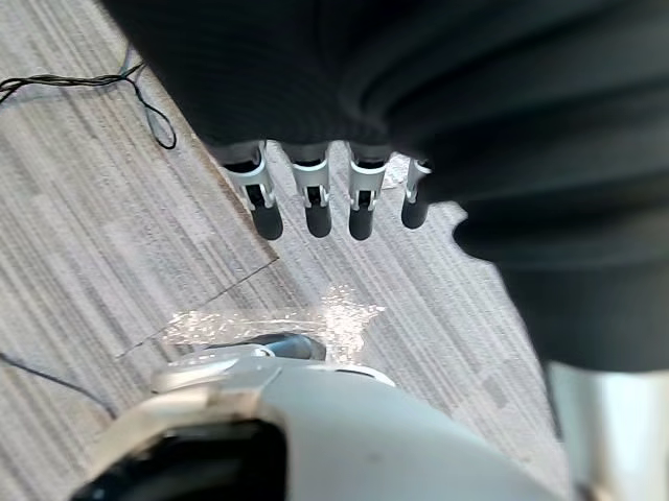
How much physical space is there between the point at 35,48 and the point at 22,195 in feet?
0.901

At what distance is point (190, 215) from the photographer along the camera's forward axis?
558 millimetres

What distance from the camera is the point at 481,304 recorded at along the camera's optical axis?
2.117ft

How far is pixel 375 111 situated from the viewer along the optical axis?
0.228ft

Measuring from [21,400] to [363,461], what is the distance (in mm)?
659

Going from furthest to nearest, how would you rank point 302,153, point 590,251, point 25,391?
point 25,391 → point 302,153 → point 590,251

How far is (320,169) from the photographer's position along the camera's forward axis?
0.508 ft

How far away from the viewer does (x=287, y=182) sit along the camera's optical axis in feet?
1.970

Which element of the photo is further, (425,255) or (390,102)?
(425,255)

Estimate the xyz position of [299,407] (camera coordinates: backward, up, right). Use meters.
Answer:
(-0.115, -0.054, -0.016)

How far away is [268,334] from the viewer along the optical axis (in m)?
0.552

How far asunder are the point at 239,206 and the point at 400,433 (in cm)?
54.5

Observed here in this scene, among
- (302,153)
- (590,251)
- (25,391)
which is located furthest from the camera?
(25,391)

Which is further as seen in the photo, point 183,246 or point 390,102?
point 183,246

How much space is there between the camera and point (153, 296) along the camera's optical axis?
1.739 feet

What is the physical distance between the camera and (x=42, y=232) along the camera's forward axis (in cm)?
51.3

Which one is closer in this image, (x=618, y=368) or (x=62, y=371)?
(x=618, y=368)

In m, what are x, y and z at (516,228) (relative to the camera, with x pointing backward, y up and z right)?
(-0.064, 0.007, 0.035)

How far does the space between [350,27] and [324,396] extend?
0.113m

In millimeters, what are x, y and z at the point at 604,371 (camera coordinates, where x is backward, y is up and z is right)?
(-67, -23, 55)

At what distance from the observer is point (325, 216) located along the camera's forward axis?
0.623ft

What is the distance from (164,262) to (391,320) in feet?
1.371
